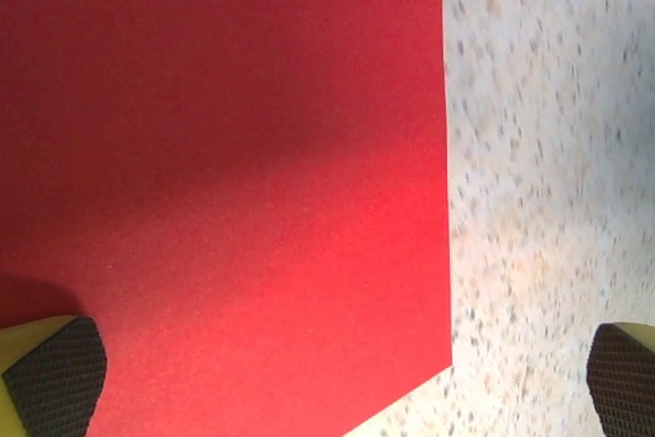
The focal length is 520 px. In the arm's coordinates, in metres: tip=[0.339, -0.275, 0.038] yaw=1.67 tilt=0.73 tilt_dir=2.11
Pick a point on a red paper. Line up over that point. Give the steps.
Red paper: pixel (179, 97)
Going straight down, the gripper lands at: (263, 291)
Offset right in the picture ≈ -0.017 m
Offset up in the picture ≈ 0.044 m
Picture right, in the arm's axes = (cos(yaw), sin(yaw)) = (cos(1.67), sin(1.67)) = (-0.099, 0.995)
Picture up, in the arm's axes = (-sin(yaw), cos(yaw)) = (-0.995, -0.099)
Move = offset right * picture right + offset up * picture up = -0.017 * (-0.099, 0.995) + 0.044 * (-0.995, -0.099) = (-0.042, -0.021) m
Target = tip + move = (0.339, -0.275) + (-0.042, -0.021) = (0.297, -0.296) m
Length of the move = sqrt((-0.042)^2 + (-0.021)^2) = 0.047 m
Lined up to begin with (within 0.02 m)? 0.047 >= 0.02, so no
